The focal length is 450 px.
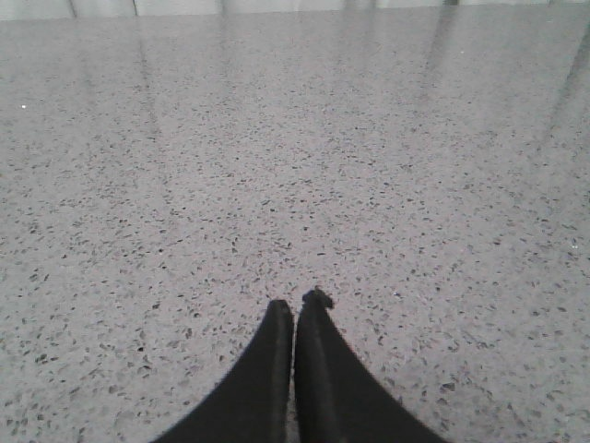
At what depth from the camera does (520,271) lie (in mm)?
192

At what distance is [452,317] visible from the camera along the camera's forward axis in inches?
6.78

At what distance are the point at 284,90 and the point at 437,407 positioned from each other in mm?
270

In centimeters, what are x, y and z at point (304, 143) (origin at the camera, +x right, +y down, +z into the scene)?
(0.6, -3.8, 28.7)

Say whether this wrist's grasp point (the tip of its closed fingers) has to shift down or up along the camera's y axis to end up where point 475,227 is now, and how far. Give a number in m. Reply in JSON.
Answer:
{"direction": "up", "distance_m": 0.022}

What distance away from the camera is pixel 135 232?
0.214m

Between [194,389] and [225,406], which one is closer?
[225,406]

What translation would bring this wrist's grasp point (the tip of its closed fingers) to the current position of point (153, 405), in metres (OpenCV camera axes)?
(-0.044, 0.030, 0.027)

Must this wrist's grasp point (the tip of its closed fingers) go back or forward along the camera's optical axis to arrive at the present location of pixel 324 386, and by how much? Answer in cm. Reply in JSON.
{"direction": "back", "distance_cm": 4.1}

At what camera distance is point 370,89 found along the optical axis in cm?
36.2

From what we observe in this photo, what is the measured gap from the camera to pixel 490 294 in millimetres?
181

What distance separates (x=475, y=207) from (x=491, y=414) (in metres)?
0.113

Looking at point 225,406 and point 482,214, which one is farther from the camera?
point 482,214

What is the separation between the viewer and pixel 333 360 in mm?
84

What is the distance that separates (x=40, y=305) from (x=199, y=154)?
127 mm

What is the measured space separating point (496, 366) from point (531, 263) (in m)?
0.061

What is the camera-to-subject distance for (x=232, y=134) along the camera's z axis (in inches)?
11.75

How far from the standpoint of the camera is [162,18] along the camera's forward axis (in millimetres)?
545

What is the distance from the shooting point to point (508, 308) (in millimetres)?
176

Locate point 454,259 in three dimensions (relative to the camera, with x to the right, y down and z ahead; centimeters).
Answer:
(6.9, 2.5, 19.9)

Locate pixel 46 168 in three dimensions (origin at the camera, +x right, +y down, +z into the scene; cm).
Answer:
(-14.3, -2.0, 26.3)

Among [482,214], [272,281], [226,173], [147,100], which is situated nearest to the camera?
[272,281]

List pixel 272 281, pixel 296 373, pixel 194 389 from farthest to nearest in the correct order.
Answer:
1. pixel 272 281
2. pixel 194 389
3. pixel 296 373

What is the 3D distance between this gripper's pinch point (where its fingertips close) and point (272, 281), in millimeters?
72

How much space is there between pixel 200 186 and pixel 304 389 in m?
0.169

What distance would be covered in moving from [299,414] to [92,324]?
100 mm
